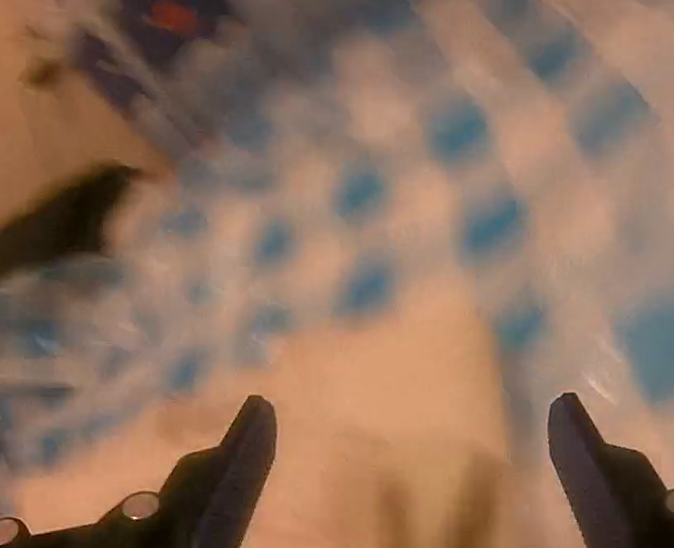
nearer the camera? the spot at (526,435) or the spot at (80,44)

the spot at (526,435)

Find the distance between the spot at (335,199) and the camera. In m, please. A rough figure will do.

roughly 0.49m

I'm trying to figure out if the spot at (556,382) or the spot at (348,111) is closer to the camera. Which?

the spot at (556,382)

